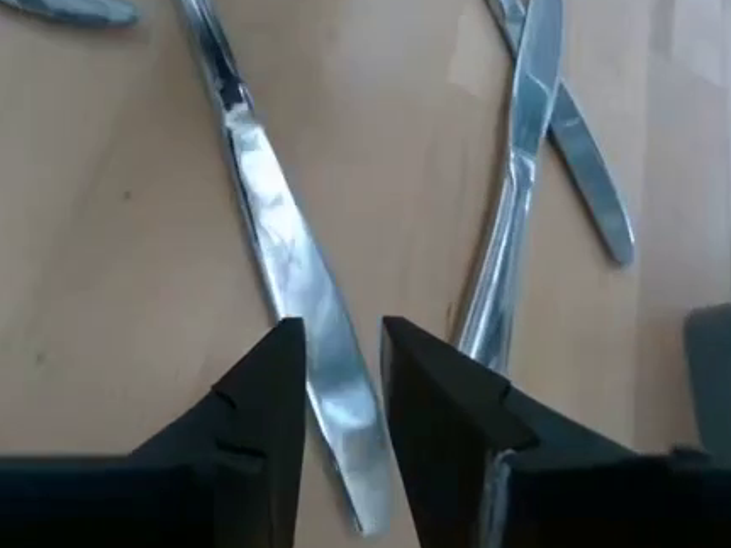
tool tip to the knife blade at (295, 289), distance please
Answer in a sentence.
The knife blade at (295, 289) lies roughly 1.9 in from the fingertips.
